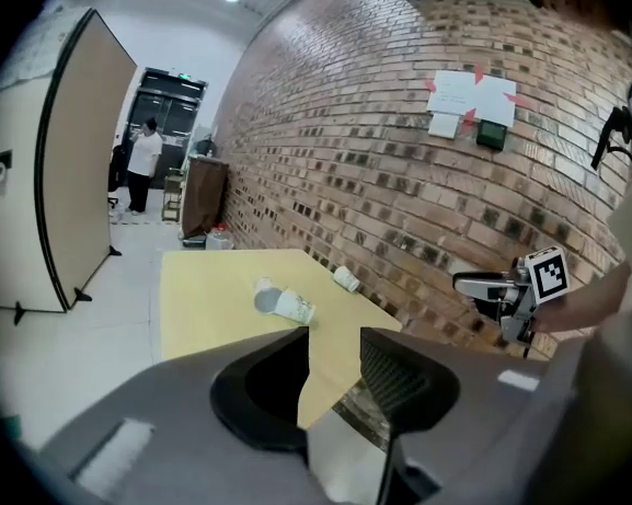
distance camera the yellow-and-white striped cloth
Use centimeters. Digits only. not in the image
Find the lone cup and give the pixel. (347, 278)
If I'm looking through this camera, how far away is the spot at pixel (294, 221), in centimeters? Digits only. 91.6
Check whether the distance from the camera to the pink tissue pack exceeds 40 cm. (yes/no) no pink tissue pack in view
